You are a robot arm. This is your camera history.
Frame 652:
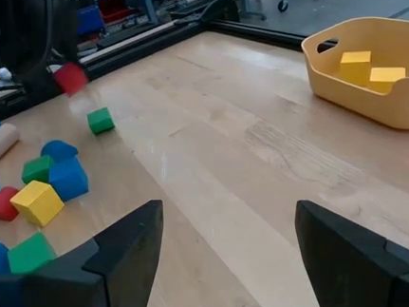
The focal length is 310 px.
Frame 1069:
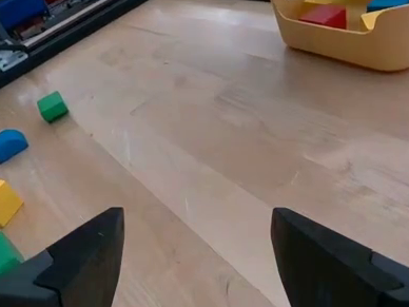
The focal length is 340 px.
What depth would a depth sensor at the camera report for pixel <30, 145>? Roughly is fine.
37 centimeters

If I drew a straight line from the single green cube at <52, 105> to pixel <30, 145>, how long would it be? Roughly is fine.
5 centimeters

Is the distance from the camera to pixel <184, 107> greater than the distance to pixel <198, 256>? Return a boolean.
true

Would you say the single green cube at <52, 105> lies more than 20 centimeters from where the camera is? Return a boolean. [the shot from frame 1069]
true

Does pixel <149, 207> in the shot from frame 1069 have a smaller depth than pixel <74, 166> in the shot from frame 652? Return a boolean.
true

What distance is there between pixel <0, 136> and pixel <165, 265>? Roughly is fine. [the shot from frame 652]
34 centimeters

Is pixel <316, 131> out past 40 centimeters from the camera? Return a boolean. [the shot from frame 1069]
false

